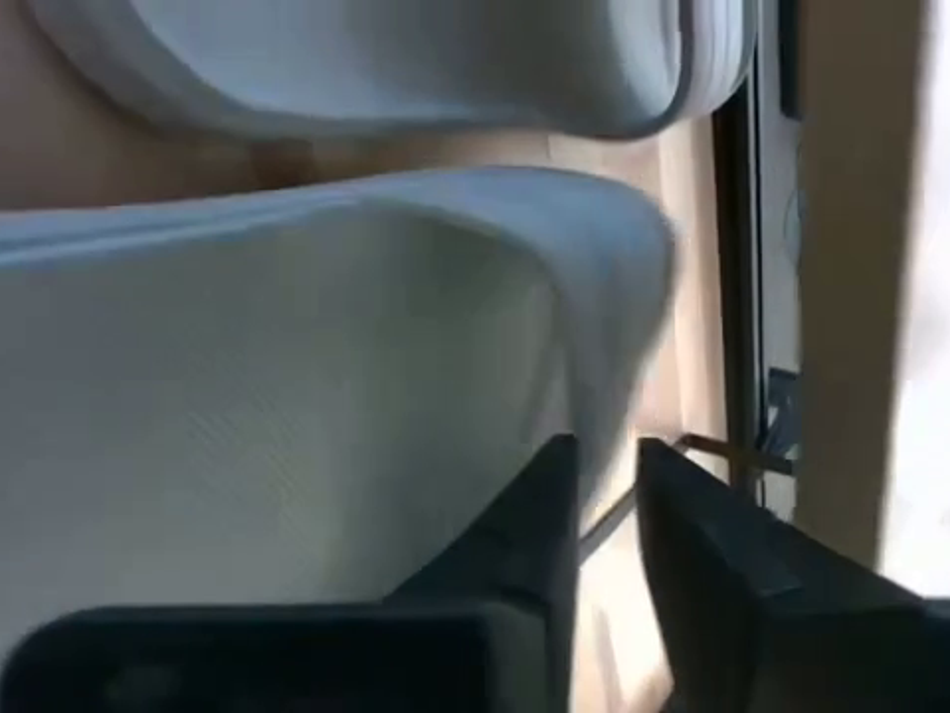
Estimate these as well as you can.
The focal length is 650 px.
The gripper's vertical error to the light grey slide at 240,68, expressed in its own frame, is 6.4 cm up.
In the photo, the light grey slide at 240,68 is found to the left of the gripper.
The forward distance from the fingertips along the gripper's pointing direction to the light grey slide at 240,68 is 3.7 cm.
